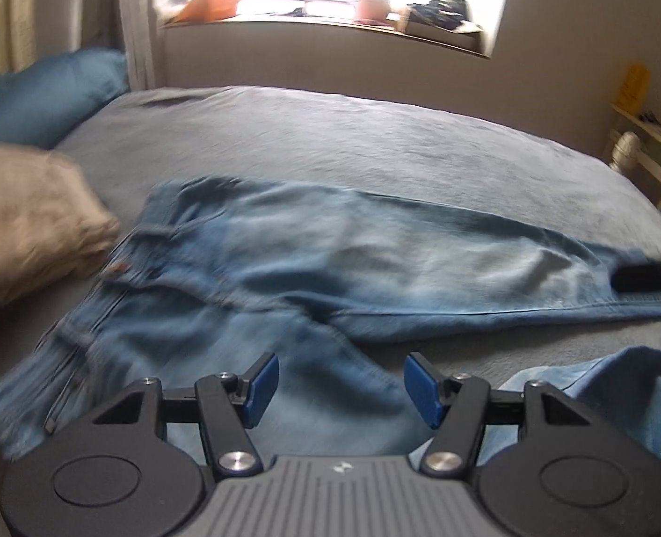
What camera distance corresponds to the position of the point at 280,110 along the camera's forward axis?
2.068 ft

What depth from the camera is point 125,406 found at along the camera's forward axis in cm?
7.9

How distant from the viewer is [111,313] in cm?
23.7

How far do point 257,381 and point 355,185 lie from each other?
0.354 metres

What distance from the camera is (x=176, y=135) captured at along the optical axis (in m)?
0.518

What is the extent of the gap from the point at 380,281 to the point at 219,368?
157 mm

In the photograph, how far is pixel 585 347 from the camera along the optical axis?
0.274m

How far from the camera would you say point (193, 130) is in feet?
1.760

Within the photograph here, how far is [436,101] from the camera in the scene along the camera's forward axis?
1.335 metres

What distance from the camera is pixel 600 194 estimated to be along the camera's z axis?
0.572 meters

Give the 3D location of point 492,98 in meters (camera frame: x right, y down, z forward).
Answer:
(0.705, -0.754, 1.287)

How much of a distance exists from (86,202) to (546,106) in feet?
5.602

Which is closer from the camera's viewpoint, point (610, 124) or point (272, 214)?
point (272, 214)

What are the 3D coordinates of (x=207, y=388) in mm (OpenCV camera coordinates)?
(-36, 34, 92)

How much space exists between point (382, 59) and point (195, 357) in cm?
141.7

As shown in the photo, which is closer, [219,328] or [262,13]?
[219,328]

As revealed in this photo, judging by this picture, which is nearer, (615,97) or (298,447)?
(298,447)

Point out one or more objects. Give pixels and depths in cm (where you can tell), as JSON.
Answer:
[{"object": "beige cushion", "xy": [25, 225]}, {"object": "bed", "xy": [385, 146], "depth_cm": 54.1}, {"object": "jeans", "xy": [362, 258], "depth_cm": 31.5}, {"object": "blue pillow", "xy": [44, 94]}]
